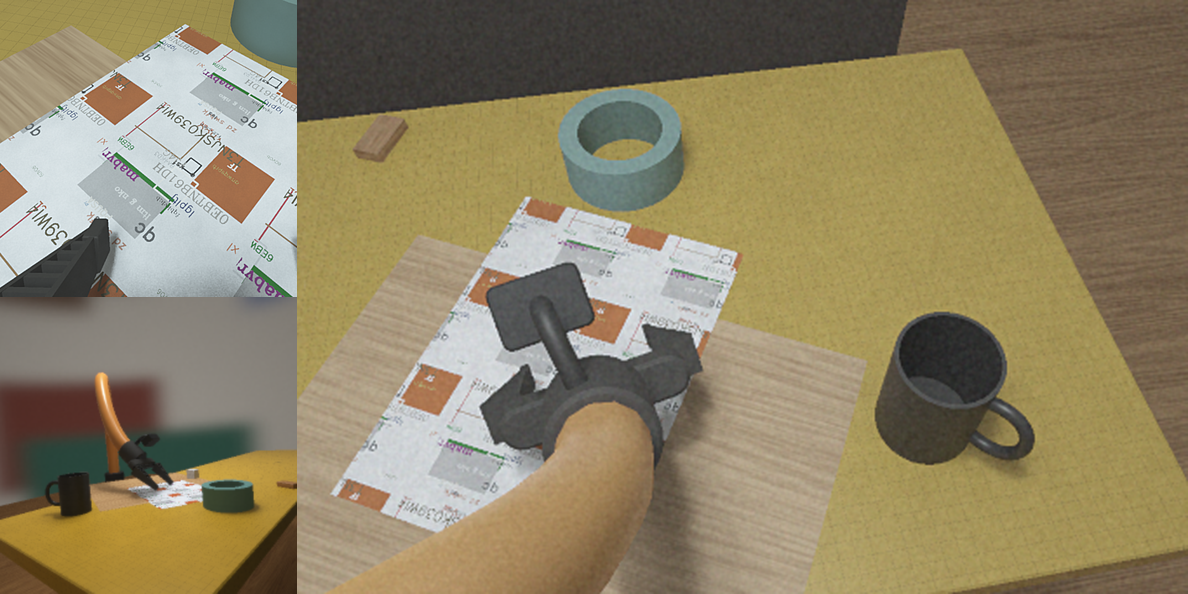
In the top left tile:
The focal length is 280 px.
| fingertip move to the sheet of paper near (186, 178) | left by 1.0 cm, up by 1.2 cm, forward by 4.3 cm |
